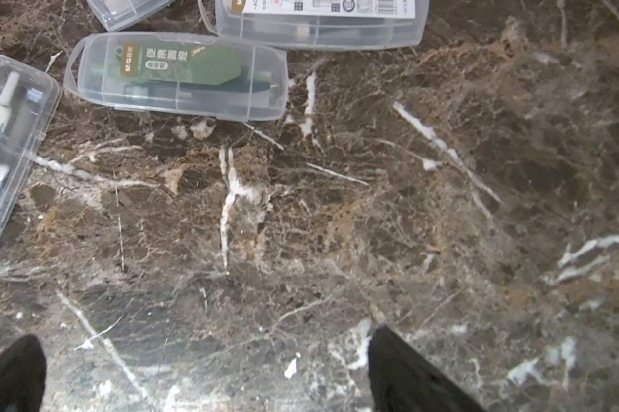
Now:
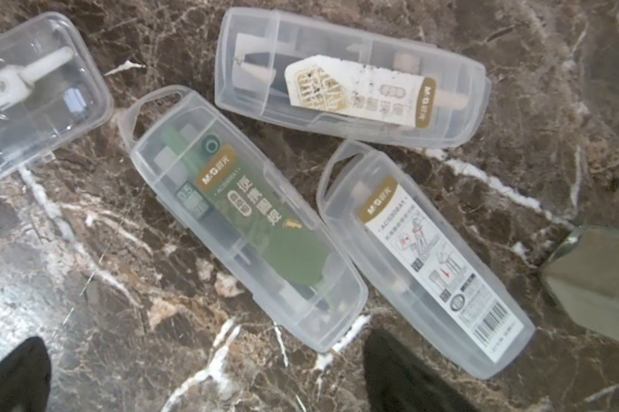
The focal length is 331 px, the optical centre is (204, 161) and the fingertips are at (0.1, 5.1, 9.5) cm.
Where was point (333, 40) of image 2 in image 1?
out of view
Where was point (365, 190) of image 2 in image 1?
out of view
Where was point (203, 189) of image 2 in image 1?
[130, 76]
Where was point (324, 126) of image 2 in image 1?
out of view
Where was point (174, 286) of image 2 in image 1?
[170, 156]
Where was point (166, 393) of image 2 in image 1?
[216, 227]
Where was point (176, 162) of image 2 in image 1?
[105, 75]
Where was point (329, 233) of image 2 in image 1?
[228, 38]
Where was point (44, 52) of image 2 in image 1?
[4, 82]
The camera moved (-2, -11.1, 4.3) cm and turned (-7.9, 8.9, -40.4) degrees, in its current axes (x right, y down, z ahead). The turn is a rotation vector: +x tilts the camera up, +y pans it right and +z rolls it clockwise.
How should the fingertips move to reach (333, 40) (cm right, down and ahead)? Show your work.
Same point in image 1: out of view, so can't triangulate
Estimated depth ≈ 14.5 cm
Right of the camera ≈ 5.7 cm
Down from the camera ≈ -4.9 cm
From the fingertips = (right, down, depth) − fingertips = (5.7, -4.9, 14.5) − (0.1, 5.1, 9.5) = (5.6, -10.0, 5.0) cm
Between the fingers? no
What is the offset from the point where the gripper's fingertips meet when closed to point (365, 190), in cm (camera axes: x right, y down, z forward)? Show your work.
Same point in image 1: out of view, so can't triangulate
Estimated depth ≈ 15.2 cm
Right of the camera = (x − centre x) × depth ÷ focal length = (365 − 204) × 15.2 ÷ 331 = 7.4 cm
Down from the camera = (y − centre y) × depth ÷ focal length = (190 − 161) × 15.2 ÷ 331 = 1.3 cm
From the fingertips = (right, down, depth) − fingertips = (7.4, 1.3, 15.2) − (0.1, 5.1, 9.5) = (7.3, -3.8, 5.7) cm
Between the fingers? no
